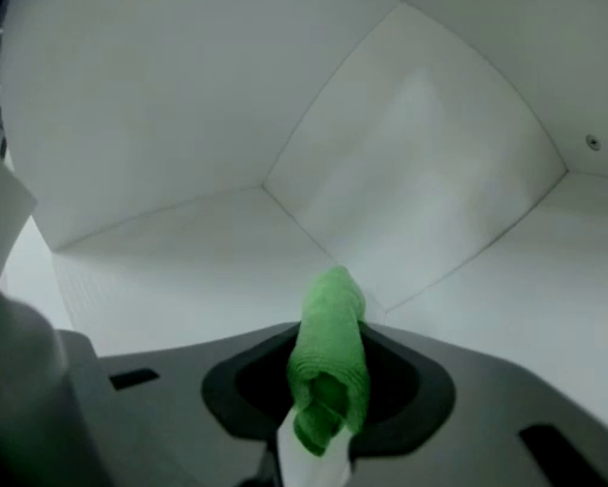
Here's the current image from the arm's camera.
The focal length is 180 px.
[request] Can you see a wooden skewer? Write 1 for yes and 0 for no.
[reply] 0
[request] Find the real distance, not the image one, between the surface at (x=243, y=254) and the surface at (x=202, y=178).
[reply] About 84mm.
